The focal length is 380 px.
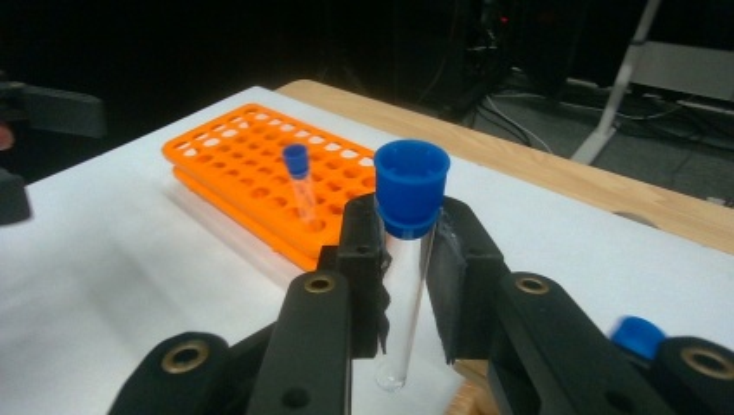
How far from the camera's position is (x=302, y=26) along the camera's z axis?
4.877ft

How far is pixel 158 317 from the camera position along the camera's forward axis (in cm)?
28.6

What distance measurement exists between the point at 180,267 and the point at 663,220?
448 millimetres

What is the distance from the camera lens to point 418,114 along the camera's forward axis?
21.49 inches

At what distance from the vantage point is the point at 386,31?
1.481 metres

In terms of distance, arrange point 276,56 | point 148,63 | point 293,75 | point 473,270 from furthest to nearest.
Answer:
point 293,75 → point 276,56 → point 148,63 → point 473,270

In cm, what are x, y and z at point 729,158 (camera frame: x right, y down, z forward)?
(137.1, -18.3, 141.2)

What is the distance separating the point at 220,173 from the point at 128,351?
6.29 inches

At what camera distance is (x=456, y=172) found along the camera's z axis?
1.324 ft

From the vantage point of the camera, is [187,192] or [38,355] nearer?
[38,355]

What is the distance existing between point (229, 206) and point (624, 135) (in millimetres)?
1741

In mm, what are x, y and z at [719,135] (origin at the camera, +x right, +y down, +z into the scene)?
(1438, -290, 1524)

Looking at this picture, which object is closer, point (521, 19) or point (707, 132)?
point (707, 132)

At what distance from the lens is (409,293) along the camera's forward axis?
0.087 meters

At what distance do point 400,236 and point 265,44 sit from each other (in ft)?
4.789

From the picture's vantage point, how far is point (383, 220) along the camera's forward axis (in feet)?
0.260

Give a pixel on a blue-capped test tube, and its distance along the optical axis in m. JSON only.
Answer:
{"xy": [404, 260], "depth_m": 0.083}

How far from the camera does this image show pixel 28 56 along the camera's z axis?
759 mm
